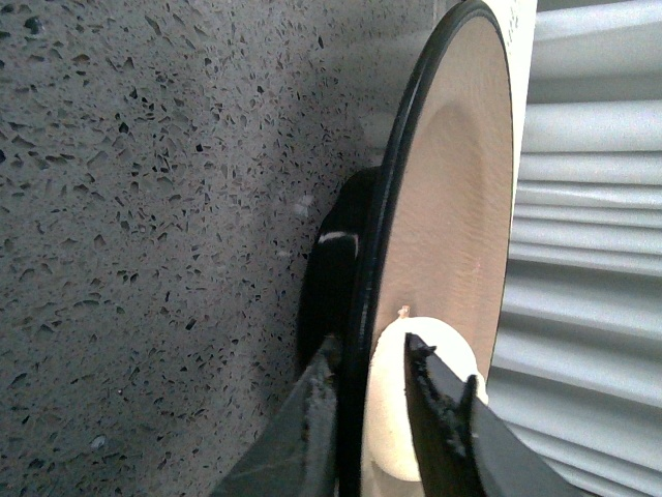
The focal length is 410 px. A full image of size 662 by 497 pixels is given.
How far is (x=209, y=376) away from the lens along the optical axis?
0.12m

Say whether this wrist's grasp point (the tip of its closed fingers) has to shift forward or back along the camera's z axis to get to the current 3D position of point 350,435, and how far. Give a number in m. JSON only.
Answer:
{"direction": "back", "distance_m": 0.024}

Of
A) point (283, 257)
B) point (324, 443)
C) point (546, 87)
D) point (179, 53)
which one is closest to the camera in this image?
point (324, 443)

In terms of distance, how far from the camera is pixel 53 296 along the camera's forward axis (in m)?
0.08

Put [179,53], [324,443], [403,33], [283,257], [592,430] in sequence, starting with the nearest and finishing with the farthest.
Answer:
1. [324,443]
2. [179,53]
3. [283,257]
4. [403,33]
5. [592,430]

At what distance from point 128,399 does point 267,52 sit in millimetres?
102

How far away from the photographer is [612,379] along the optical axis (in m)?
0.56

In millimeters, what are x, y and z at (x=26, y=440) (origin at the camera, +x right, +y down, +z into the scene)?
(-57, 35, 77)

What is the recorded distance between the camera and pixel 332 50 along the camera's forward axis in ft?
0.50

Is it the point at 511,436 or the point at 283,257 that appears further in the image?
the point at 283,257

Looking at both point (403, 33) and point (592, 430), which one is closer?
point (403, 33)

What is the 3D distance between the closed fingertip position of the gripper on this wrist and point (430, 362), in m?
0.02

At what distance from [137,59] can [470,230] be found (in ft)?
0.65

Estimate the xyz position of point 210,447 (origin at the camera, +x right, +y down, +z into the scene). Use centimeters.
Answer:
(-3.6, 5.7, 12.1)

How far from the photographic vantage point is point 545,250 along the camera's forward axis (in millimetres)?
575

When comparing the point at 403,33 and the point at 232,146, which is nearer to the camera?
the point at 232,146

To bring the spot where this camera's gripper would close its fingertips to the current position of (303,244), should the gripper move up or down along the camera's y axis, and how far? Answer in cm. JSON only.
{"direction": "up", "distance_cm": 2.6}

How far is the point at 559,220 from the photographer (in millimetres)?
559

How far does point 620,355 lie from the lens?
0.57 m

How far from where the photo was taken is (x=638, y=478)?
561mm

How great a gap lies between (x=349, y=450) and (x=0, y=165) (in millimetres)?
79

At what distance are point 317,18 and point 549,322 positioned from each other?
595mm

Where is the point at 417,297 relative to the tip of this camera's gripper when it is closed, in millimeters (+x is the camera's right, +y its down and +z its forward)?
(35, 0, 107)

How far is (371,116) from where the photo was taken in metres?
0.19

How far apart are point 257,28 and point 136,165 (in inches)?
2.26

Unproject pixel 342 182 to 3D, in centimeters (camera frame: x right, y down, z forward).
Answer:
(0.5, -2.9, 17.1)

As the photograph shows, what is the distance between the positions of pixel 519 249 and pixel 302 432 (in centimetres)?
59.7
